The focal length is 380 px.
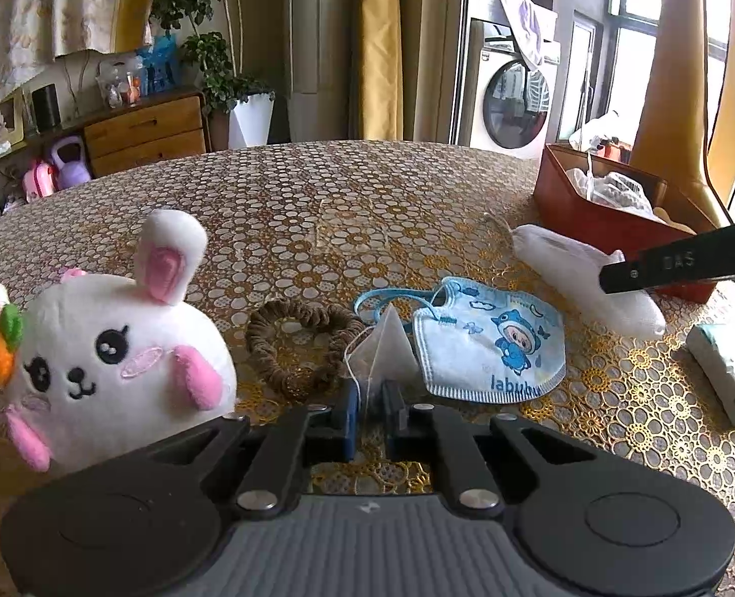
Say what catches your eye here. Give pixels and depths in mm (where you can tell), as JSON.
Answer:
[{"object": "white mask", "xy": [584, 280], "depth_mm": 210}, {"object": "white bunny plush", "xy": [105, 361], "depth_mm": 100}, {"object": "pale tissue pack", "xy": [731, 371]}, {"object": "brown scrunchie", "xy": [297, 348], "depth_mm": 207}, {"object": "gold patterned tablecloth", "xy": [322, 205], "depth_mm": 357}, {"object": "small clear pyramid pouch", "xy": [385, 349]}]

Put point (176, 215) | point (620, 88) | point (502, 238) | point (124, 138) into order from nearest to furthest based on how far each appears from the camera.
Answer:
point (176, 215) < point (502, 238) < point (124, 138) < point (620, 88)

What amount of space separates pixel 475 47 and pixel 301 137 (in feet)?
2.88

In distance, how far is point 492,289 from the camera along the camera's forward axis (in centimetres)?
24.2

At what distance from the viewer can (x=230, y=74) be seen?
4.352 feet

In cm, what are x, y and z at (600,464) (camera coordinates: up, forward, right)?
(-3.5, 6.2, 4.9)

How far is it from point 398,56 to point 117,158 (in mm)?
1193

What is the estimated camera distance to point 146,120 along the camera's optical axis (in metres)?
1.17

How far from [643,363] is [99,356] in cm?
29.3

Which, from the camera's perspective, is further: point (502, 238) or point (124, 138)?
point (124, 138)

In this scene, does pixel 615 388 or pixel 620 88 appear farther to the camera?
pixel 620 88

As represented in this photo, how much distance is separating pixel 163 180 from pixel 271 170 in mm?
147

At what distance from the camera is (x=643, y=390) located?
184mm

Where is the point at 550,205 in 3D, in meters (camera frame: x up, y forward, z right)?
(0.091, 0.330, 0.178)

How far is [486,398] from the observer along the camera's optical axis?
17.5 cm

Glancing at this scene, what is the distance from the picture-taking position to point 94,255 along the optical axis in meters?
0.28

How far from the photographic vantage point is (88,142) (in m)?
1.09

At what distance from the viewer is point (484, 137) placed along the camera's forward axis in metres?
1.61
